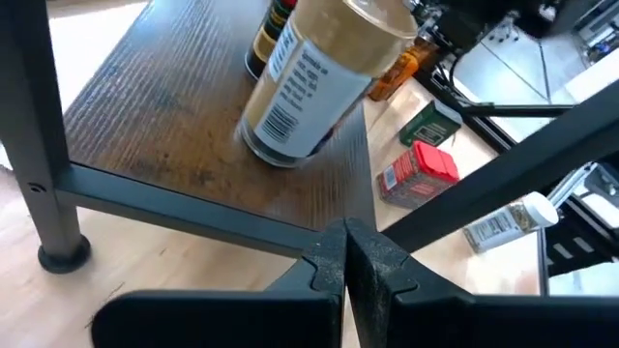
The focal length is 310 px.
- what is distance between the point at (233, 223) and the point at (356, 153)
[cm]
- Around 12.9 centimeters.
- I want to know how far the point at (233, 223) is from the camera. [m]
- Around 0.180 meters.
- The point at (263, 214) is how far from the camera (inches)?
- Around 7.6 inches.
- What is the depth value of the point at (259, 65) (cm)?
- Around 25.2 centimeters.
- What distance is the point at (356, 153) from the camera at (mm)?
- Around 267 millimeters.
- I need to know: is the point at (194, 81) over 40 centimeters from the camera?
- Nope.
